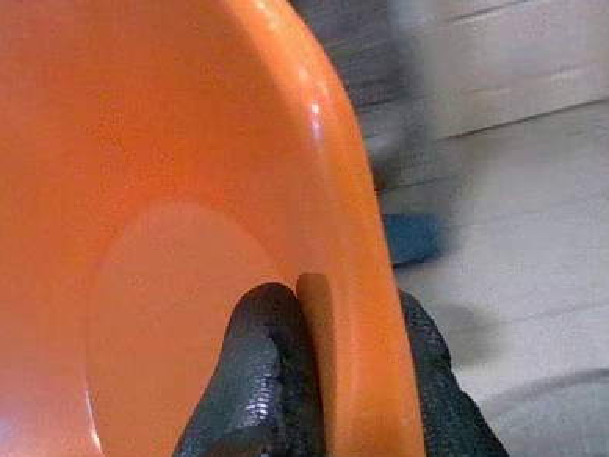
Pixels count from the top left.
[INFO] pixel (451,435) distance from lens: 6.3cm.
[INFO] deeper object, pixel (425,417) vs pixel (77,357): Pixel (77,357).
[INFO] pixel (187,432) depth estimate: 6.4cm.
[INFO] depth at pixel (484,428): 6.8cm.
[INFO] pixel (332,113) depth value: 6.3cm.
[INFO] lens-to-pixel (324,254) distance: 6.7cm.
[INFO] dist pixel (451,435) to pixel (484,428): 0.7cm.
